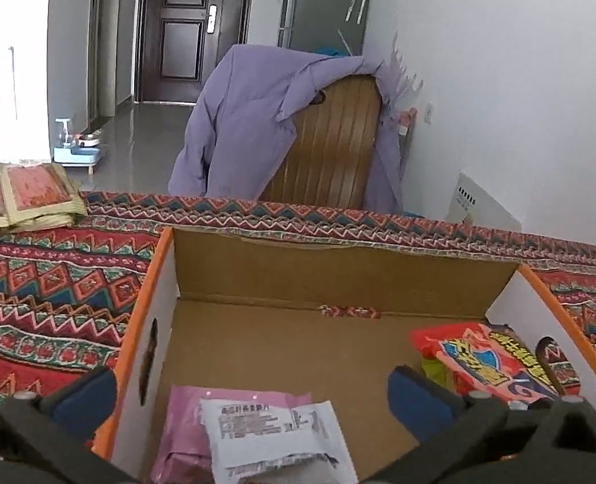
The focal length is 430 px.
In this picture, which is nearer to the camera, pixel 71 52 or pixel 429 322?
pixel 429 322

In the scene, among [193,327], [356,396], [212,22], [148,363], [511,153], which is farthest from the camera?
[212,22]

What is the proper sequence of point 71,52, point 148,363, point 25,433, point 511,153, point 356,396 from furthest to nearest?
point 71,52
point 511,153
point 356,396
point 148,363
point 25,433

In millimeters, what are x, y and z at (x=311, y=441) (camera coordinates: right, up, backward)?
(9, -107, -212)

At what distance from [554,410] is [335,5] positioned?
9.878 feet

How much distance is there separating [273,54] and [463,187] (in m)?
0.845

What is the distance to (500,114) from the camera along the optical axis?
1.265 metres

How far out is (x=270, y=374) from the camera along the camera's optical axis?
301mm

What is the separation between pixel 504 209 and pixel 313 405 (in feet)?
3.909

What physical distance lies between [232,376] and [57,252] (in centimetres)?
23.5

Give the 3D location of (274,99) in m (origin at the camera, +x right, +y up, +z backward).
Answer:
(-0.053, 0.358, -1.030)

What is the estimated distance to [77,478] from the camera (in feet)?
0.181

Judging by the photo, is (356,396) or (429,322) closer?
(356,396)

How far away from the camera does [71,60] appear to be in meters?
2.455

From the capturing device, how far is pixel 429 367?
31.0 cm

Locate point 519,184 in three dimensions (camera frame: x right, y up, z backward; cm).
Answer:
(67.9, 18.1, -117.4)

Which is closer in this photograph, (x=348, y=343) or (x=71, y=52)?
(x=348, y=343)

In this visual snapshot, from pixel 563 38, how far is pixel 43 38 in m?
2.535

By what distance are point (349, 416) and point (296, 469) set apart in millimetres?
88

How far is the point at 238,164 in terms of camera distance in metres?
1.065

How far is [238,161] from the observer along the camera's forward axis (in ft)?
3.489

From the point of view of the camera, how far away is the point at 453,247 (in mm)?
545

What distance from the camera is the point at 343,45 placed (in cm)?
273.5
